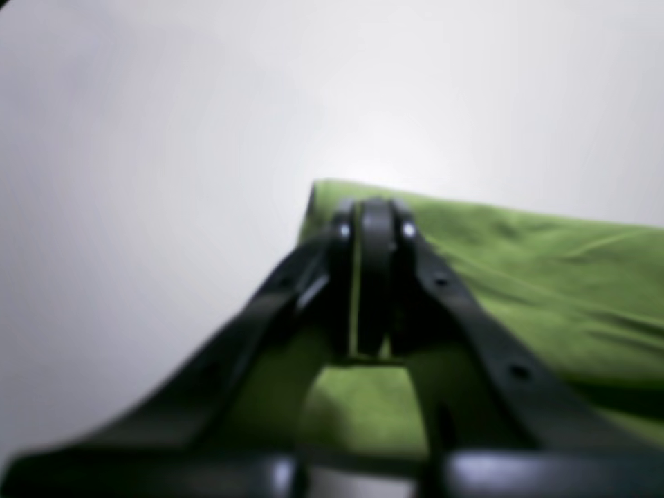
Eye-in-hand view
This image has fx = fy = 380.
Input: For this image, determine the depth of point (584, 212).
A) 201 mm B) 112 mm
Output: A
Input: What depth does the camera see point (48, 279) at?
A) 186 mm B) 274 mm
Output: A
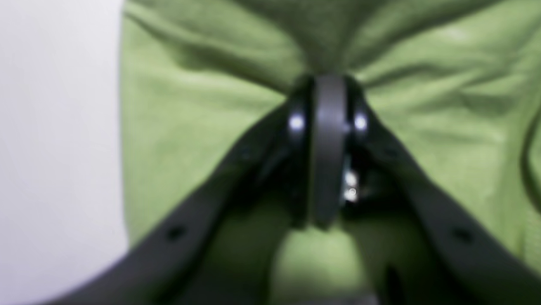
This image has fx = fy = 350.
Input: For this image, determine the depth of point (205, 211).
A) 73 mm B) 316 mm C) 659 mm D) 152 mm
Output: A
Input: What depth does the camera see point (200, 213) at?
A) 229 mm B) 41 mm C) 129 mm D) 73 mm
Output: D
